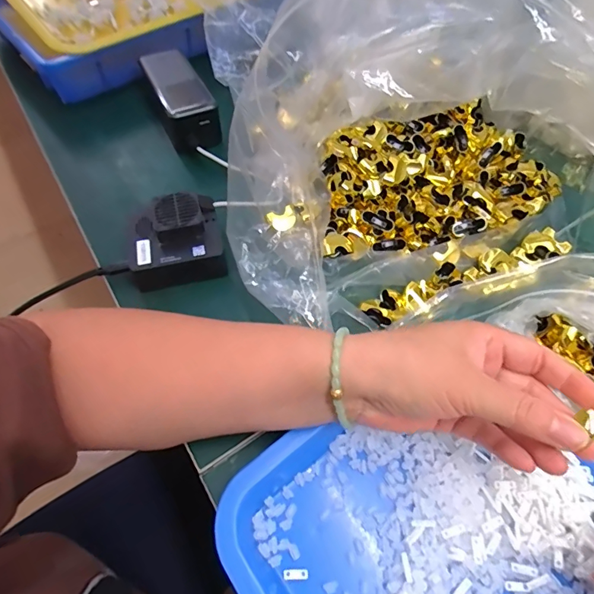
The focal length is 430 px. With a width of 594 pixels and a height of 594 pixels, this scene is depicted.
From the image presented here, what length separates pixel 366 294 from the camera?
0.365m

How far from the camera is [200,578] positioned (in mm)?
510

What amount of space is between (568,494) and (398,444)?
107mm

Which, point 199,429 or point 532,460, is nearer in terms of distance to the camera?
point 532,460

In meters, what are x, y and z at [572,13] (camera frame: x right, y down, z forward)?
(0.136, -0.140, 0.200)

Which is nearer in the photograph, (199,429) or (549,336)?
(199,429)

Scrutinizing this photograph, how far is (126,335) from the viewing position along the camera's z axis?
27.7cm

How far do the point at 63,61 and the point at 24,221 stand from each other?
1215 millimetres

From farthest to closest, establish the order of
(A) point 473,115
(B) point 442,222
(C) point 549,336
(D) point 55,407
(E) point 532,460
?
(A) point 473,115, (B) point 442,222, (C) point 549,336, (D) point 55,407, (E) point 532,460

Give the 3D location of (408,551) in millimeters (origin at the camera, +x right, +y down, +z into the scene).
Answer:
(67, 152, 272)

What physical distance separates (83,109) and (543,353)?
549 mm

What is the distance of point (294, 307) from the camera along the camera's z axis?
0.330 meters

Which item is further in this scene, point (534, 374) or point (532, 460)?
point (534, 374)

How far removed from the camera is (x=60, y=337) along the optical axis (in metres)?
0.277

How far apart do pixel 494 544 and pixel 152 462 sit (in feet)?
1.327

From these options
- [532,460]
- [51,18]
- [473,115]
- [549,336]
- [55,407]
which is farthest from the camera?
[51,18]

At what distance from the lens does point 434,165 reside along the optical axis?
1.347 ft

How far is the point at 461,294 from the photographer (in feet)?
1.177

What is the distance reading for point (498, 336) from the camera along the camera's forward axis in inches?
10.26

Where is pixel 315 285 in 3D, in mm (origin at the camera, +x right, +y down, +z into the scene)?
(14, -10, 332)

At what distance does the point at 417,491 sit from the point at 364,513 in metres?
0.037

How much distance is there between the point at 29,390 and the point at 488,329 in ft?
0.900

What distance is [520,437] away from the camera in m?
0.250
